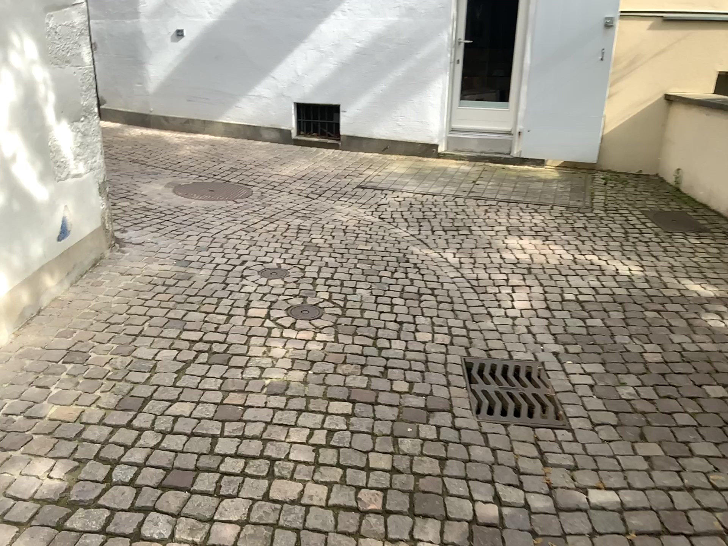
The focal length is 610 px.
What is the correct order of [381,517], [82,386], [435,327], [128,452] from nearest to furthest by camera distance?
[381,517]
[128,452]
[82,386]
[435,327]

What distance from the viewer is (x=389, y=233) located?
4.75 m

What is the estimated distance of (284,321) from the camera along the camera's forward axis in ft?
10.6

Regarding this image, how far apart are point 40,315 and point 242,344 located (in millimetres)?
1067

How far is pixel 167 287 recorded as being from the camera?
357 centimetres

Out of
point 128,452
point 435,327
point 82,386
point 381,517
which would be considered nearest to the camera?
point 381,517

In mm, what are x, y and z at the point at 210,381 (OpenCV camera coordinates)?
(-643, 470, 2641)

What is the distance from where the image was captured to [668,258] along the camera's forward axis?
14.0ft

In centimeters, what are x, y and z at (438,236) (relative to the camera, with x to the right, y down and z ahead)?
(63, -29, 474)

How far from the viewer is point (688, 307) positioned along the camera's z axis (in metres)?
3.54

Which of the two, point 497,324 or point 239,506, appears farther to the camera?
point 497,324

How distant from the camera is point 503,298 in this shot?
3.67 metres

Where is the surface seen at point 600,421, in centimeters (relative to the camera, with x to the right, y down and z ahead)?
(101, 61, 252)

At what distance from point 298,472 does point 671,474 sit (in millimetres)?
1340

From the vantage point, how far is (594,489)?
6.95ft

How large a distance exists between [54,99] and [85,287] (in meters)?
1.04

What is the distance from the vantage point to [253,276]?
3.80 m

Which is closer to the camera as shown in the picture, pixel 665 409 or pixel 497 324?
pixel 665 409

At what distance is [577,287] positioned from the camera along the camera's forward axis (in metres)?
3.82

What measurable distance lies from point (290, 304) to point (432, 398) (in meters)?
1.14

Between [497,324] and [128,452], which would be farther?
[497,324]

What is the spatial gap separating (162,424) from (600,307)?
2521 mm

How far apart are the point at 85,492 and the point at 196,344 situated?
3.44 feet
